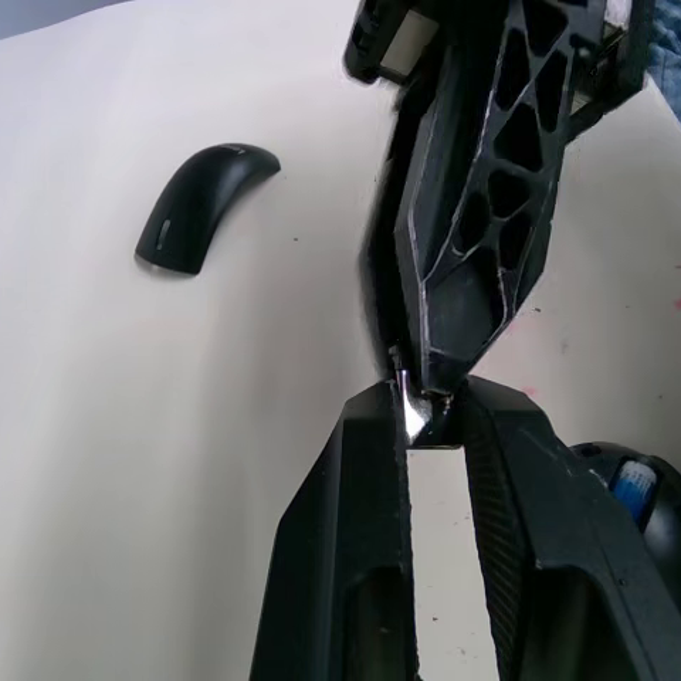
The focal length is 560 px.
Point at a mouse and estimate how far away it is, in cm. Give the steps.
Location: (216, 176)
Edge pixels: (153, 264), (248, 144)
Apparent size = sqrt((248 - 153)^2 + (264 - 144)^2) = 153 px
Actual size: about 10.4 cm
Distance = focal length * actual size / apparent size = 560 * 10.4 / 153 = 38.1 cm
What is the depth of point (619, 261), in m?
0.277
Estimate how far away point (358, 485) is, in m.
0.069
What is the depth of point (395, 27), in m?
0.120
